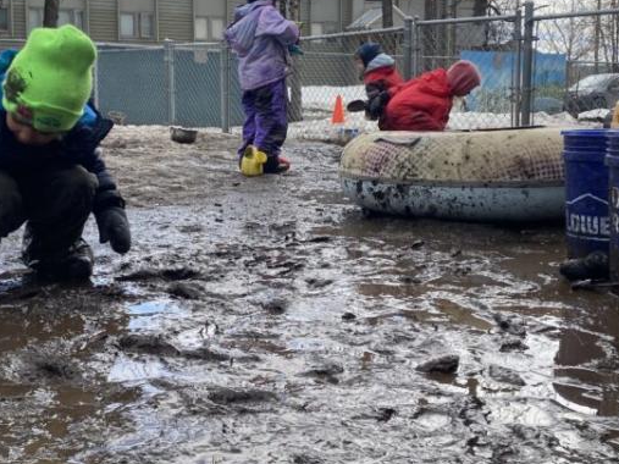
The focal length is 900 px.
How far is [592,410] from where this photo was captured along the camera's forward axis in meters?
2.61

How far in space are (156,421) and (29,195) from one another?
1919 millimetres

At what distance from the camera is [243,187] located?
7.51 m

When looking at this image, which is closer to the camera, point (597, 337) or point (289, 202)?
point (597, 337)

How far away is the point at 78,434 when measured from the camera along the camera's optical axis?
94.8 inches

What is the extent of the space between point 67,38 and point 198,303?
1200mm

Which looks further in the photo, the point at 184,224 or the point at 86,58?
the point at 184,224

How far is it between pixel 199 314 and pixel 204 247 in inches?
58.8

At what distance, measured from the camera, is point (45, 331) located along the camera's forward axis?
3.38m

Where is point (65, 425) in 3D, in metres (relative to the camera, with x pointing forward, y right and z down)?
(2.47, -0.66, 0.52)

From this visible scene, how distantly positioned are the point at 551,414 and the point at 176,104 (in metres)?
13.9

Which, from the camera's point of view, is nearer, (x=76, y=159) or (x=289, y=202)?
(x=76, y=159)

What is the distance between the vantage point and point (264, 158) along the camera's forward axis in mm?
8141

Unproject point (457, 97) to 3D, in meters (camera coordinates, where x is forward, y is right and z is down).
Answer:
(7.22, 1.18, -1.08)

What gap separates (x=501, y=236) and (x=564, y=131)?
1.08m

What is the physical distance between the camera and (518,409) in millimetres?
2606

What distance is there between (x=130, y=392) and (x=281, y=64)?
574cm

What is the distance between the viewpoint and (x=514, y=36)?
8986 millimetres

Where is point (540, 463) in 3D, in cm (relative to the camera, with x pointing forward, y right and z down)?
(224, 56, 56)

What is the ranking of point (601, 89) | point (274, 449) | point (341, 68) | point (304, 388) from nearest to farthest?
point (274, 449)
point (304, 388)
point (601, 89)
point (341, 68)

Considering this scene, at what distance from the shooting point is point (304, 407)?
2.61 metres

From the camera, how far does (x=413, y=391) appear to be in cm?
273

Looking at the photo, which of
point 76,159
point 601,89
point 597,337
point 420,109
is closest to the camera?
point 597,337
